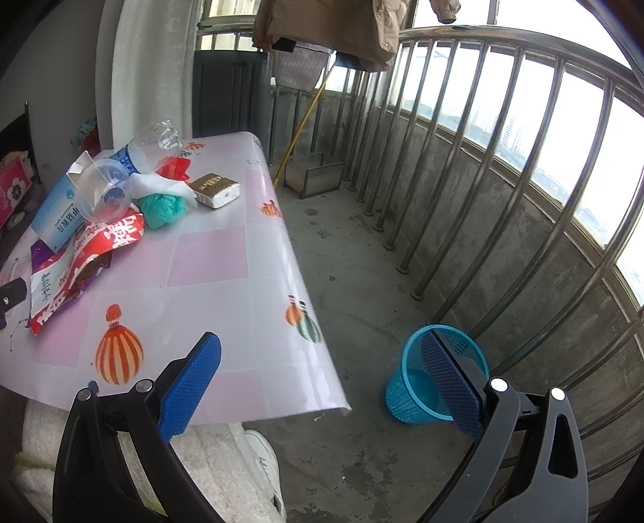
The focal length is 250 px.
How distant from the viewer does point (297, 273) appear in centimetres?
29.2

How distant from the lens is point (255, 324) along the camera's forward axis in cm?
22.1

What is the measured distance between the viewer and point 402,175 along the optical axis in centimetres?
105.7

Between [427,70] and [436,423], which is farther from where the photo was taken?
[427,70]

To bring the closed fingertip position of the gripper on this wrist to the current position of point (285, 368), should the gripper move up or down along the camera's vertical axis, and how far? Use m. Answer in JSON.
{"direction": "down", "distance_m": 0.050}

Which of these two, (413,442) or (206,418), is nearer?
(206,418)

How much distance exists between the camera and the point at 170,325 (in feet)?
0.660

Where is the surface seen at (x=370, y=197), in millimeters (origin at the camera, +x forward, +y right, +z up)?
(1314, 283, 375)

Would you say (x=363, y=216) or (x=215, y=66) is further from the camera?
(x=363, y=216)

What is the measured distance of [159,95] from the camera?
65.2 cm

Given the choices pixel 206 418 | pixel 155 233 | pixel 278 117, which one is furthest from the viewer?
pixel 278 117

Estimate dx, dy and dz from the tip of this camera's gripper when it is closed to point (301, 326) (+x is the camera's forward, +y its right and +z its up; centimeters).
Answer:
(10.0, -1.8, -2.1)

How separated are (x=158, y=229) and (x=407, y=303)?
2.838ft

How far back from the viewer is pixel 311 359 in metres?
0.207

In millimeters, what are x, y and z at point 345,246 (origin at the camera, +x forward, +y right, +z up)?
(1114, 119, 85)

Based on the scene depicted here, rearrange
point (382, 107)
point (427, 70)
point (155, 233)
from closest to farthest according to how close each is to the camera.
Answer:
point (155, 233) → point (427, 70) → point (382, 107)

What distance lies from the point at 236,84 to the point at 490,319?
1.280 m

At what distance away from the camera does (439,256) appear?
0.816m

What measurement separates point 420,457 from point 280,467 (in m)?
0.382

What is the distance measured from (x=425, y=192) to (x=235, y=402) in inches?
40.01

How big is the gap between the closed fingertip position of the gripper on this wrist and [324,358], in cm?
9.8

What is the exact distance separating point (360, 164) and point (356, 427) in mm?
1406

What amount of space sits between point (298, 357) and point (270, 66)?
1173mm

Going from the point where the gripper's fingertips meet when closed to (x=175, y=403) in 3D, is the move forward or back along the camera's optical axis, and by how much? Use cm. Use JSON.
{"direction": "back", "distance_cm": 6.7}

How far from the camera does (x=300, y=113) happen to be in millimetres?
1470

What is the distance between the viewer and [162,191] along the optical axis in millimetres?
269

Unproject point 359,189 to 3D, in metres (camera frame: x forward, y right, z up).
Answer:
(1.526, 0.256, 0.490)
